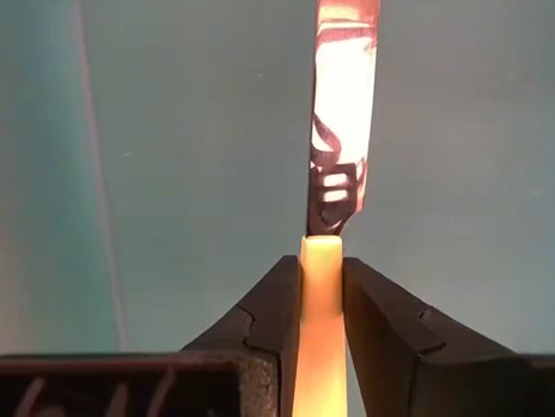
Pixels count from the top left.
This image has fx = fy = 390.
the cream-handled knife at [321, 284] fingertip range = 0.01 meters.
